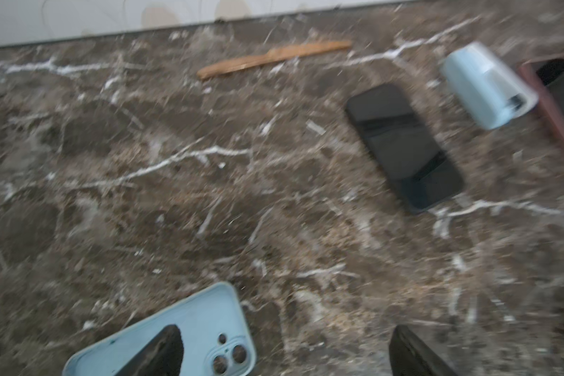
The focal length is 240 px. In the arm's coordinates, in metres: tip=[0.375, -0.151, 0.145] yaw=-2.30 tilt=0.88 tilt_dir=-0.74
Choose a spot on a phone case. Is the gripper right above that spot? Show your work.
Phone case: pixel (201, 333)
Spot straight below the gripper: (280, 327)
Gap right in the picture ~ -0.070 m
Gap up in the picture ~ -0.004 m
Picture right, in the arm's axes = (cos(yaw), sin(yaw)) = (cos(-2.30), sin(-2.30)) = (-0.666, -0.746)
Picture up, in the arm's axes = (-sin(yaw), cos(yaw)) = (0.746, -0.666)
Move = gap right * picture right + gap up * picture up = -0.070 * (-0.666, -0.746) + (-0.004) * (0.746, -0.666) = (0.044, 0.055) m
Goal = tip + move = (0.375, -0.151) + (0.044, 0.055) = (0.419, -0.096) m
Length of the move = sqrt(0.044**2 + 0.055**2) = 0.070 m
Lined up (within 0.02 m)? 0.070 >= 0.02, so no
